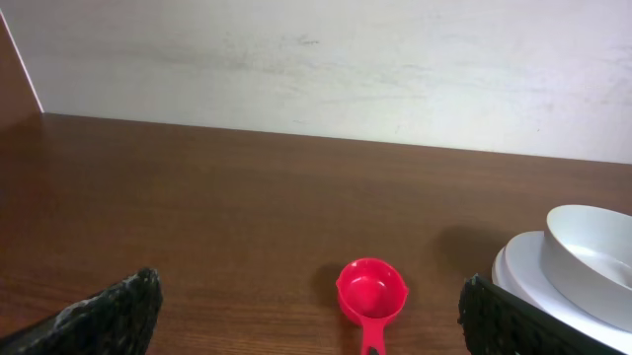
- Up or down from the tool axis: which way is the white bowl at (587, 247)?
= down
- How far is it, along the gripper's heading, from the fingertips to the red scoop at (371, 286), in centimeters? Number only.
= 15.3
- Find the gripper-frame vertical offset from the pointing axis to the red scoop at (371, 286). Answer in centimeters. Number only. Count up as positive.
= -15.0
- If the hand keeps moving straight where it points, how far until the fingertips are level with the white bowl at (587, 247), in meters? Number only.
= 0.182
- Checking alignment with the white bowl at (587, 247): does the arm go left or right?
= right
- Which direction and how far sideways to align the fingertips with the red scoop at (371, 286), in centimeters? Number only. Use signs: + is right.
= 5.1
